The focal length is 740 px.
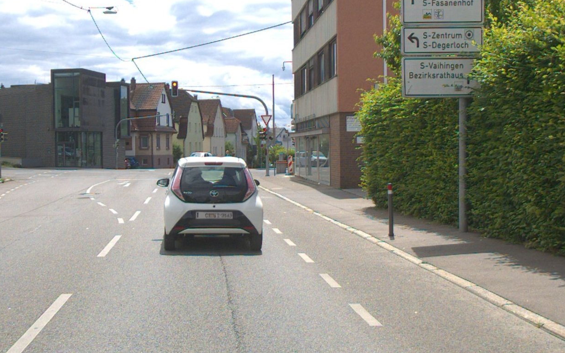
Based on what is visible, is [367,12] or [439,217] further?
[367,12]

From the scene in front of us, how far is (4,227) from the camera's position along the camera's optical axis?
15.7 meters

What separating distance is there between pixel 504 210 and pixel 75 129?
67.4 metres

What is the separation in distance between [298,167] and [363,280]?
3729 centimetres

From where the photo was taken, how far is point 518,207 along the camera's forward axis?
39.7 feet

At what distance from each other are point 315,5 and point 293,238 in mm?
24977

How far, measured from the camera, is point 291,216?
18690mm

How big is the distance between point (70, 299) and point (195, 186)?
153 inches

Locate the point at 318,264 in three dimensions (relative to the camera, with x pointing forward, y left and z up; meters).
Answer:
(10.54, -0.50, -1.17)

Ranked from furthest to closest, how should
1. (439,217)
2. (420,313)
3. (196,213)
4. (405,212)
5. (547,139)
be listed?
(405,212), (439,217), (196,213), (547,139), (420,313)

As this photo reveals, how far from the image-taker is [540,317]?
718 cm

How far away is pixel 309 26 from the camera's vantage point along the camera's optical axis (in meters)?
39.5

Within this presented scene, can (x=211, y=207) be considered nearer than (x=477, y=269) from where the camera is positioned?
No

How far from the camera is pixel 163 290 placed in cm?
833

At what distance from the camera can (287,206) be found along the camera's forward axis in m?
21.9

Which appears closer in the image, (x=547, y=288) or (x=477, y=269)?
(x=547, y=288)

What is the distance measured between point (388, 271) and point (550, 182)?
2625 mm

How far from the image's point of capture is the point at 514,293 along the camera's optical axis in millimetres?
8254

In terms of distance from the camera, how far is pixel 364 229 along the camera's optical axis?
15090 millimetres

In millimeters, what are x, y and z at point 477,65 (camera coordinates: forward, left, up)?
(13563, -3507, 1908)

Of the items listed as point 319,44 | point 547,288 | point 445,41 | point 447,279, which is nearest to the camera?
point 547,288

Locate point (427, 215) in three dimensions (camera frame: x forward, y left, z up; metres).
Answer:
(16.28, -3.12, -0.79)

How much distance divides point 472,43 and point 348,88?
16752mm
